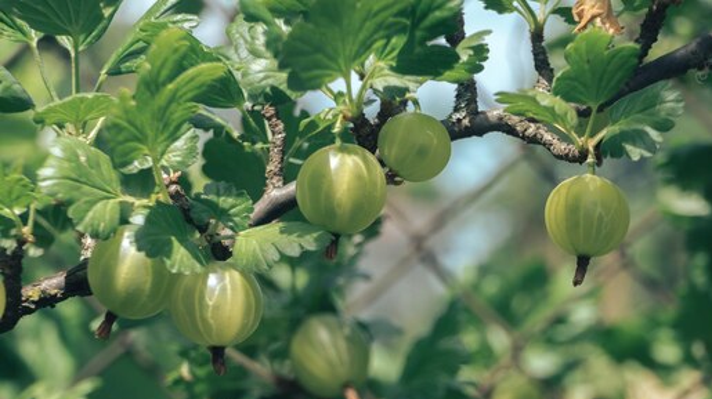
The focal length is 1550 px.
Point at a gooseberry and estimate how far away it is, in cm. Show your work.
Location: (217, 307)
Edge pixels: (180, 332), (257, 282)
Size in pixels = sqrt((257 - 180)**2 + (332 - 282)**2) = 92 px
True size ~ 1.9 cm
Distance = focal length * true size / size in pixels = 1550 * 1.9 / 92 = 32.0 cm
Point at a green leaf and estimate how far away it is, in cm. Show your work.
Location: (169, 101)
Edge pixels: (120, 166), (208, 50)
Size in pixels = sqrt((208 - 120)**2 + (166 - 50)**2) = 146 px
True size ~ 2.8 cm
Distance = focal length * true size / size in pixels = 1550 * 2.8 / 146 = 29.7 cm
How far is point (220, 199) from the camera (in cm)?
31.3
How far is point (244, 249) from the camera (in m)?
0.31
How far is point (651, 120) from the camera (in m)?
0.32
